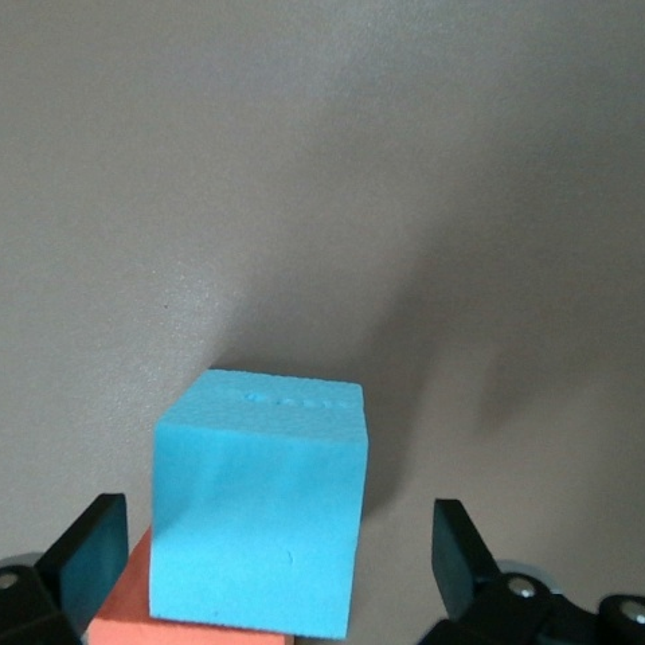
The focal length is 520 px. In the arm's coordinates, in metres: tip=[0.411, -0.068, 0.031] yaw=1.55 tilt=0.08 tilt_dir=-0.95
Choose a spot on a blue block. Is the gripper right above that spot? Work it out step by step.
Blue block: pixel (258, 516)
Going straight down, the gripper lands at: (280, 525)
Error right in the image ≈ -0.003 m
Error up in the image ≈ 0.013 m
Image right, in the arm's axes = (cos(yaw), sin(yaw)) = (cos(1.55), sin(1.55)) = (0.021, 1.000)
Image up, in the arm's axes = (-sin(yaw), cos(yaw)) = (-1.000, 0.021)
Move = error right × image right + error up × image up = -0.003 × (0.021, 1.000) + 0.013 × (-1.000, 0.021) = (-0.013, -0.003) m
New position = tip + move = (0.411, -0.068) + (-0.013, -0.003) = (0.398, -0.071) m
Length of the move = √((-0.013)² + (-0.003)²) = 0.013 m
Lined up (within 0.02 m)? 0.013 < 0.02, so yes
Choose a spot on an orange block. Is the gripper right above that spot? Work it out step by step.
Orange block: pixel (128, 612)
Going straight down, the gripper lands at: (280, 525)
Error right in the image ≈ -0.046 m
Error up in the image ≈ -0.023 m
Image right, in the arm's axes = (cos(yaw), sin(yaw)) = (cos(1.55), sin(1.55)) = (0.021, 1.000)
Image up, in the arm's axes = (-sin(yaw), cos(yaw)) = (-1.000, 0.021)
Move = error right × image right + error up × image up = -0.046 × (0.021, 1.000) + (-0.023) × (-1.000, 0.021) = (0.022, -0.046) m
New position = tip + move = (0.411, -0.068) + (0.022, -0.046) = (0.433, -0.114) m
Length of the move = √(0.022² + (-0.046)²) = 0.051 m
Lined up (within 0.02 m)? 0.051 ≥ 0.02, so no
